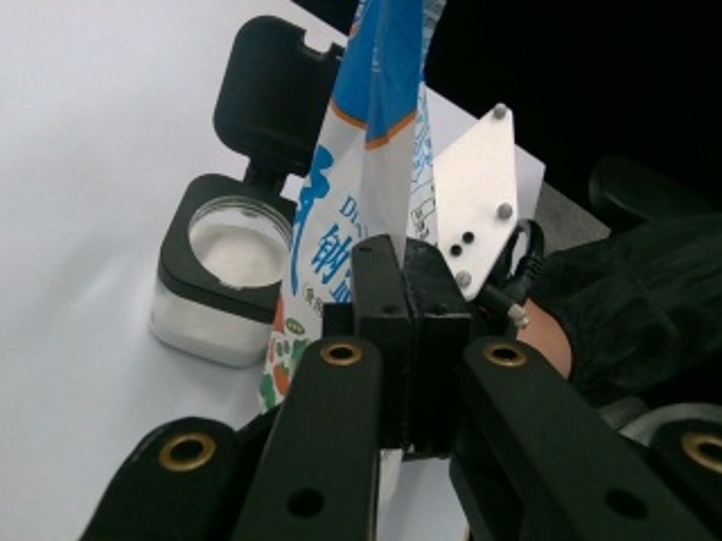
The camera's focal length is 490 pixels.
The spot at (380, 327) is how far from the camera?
82 mm
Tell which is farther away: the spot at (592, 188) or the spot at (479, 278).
the spot at (592, 188)
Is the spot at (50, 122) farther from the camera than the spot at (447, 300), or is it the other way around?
the spot at (50, 122)
